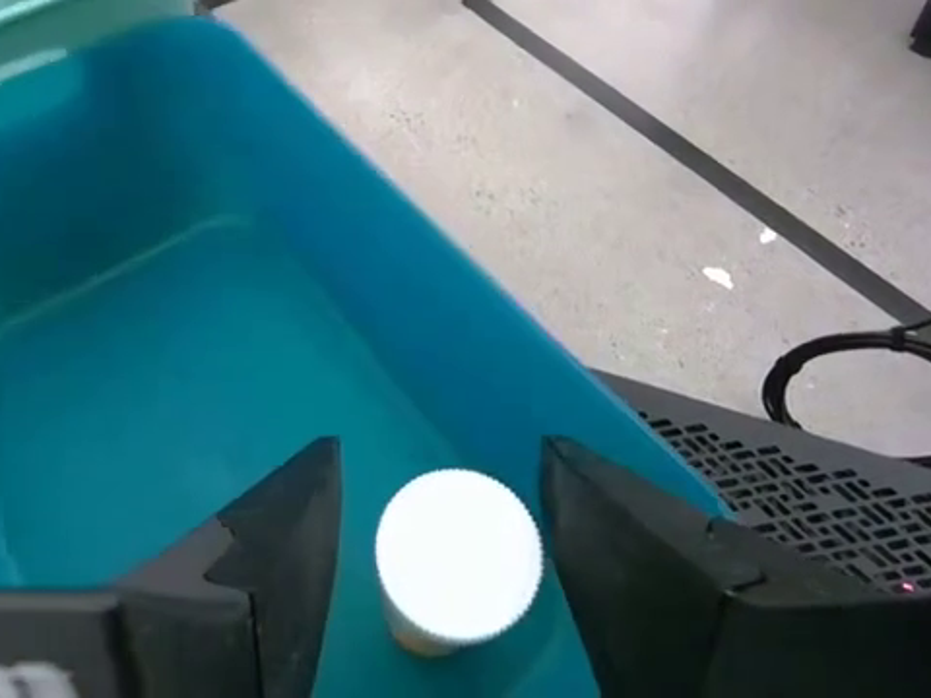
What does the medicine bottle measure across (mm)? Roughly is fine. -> 25 mm
